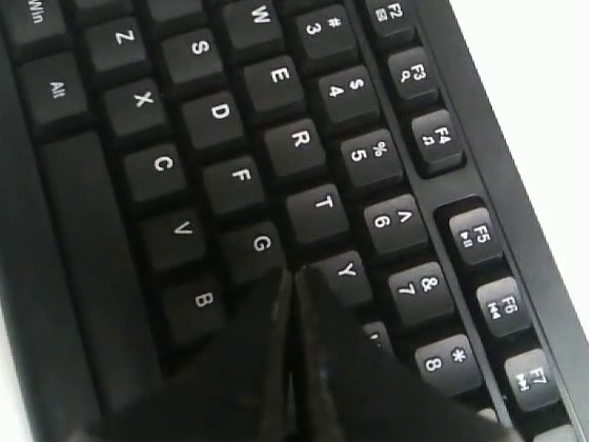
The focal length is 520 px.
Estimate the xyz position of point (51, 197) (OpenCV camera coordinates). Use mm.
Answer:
(-65, -6, 138)

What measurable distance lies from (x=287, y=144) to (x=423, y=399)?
0.087 metres

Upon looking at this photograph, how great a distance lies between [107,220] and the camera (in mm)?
136

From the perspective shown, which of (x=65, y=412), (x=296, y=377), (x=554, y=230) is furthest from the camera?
(x=554, y=230)

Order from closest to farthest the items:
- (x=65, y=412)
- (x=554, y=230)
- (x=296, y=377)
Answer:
(x=296, y=377) → (x=65, y=412) → (x=554, y=230)

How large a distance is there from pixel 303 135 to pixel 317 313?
0.202ft

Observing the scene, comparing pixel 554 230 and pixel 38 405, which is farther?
pixel 554 230

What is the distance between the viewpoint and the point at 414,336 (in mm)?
136

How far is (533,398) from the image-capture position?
0.436ft

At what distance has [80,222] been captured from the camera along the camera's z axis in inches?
5.37

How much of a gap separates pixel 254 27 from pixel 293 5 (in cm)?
1.3

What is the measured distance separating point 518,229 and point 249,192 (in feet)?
0.239

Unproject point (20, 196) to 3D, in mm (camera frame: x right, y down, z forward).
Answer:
(-74, -7, 139)

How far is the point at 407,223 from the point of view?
0.454 feet

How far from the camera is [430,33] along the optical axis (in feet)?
0.482

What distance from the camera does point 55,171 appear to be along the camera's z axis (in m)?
0.138

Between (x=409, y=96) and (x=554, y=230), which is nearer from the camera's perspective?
(x=409, y=96)

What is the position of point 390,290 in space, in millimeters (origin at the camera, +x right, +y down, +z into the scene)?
(25, 18, 136)

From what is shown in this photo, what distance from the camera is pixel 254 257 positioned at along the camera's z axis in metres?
0.136

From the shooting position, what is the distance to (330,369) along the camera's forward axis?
0.243 ft

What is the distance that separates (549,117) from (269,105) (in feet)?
0.302

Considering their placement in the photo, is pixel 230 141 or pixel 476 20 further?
pixel 476 20
